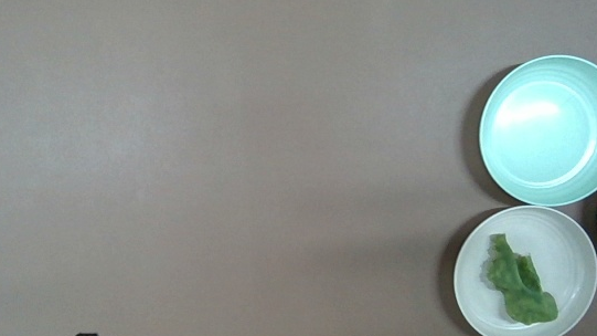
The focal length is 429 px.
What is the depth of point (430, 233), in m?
0.596
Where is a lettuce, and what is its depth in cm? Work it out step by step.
Location: (520, 281)
Endpoints: (490, 236), (539, 321)
Size in the image = √((539 - 490)² + (321 - 236)²) = 98 px
Actual size ≈ 13.5 cm
Depth = focal length × actual size / size in the image = 429 × 13.5 / 98 = 59.1 cm
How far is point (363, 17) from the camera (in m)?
0.566
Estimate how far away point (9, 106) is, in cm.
57.2
